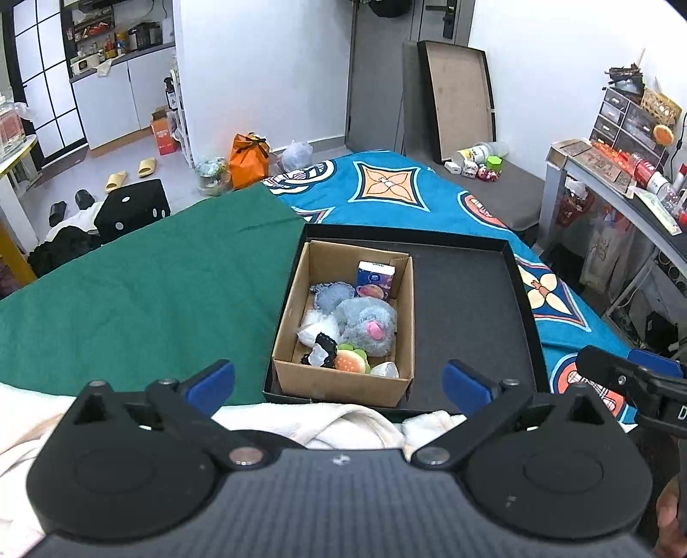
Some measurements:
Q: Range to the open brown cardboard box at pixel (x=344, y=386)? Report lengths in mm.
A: approx. 331 mm
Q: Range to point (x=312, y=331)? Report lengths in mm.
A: approx. 402 mm
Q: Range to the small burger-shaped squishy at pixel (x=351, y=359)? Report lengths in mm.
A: approx. 369 mm
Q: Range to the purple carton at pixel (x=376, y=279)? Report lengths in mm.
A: approx. 441 mm
